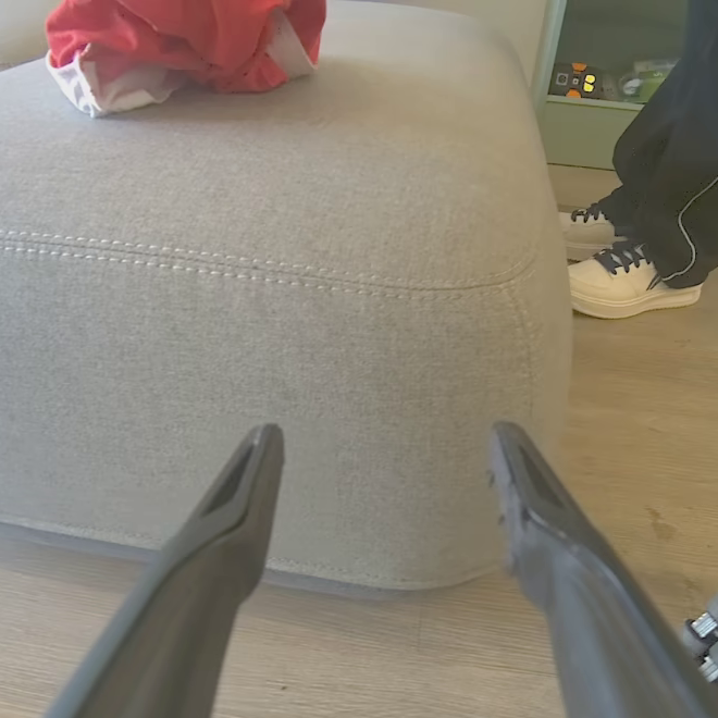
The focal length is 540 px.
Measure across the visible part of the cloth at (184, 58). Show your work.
Physical size ≈ 17.6 cm
Opposite edges: (47, 58), (317, 58)
Size in pixels = 317 - 47 = 270 px
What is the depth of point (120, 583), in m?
0.486
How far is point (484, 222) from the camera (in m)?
0.296
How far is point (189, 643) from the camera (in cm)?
6.8
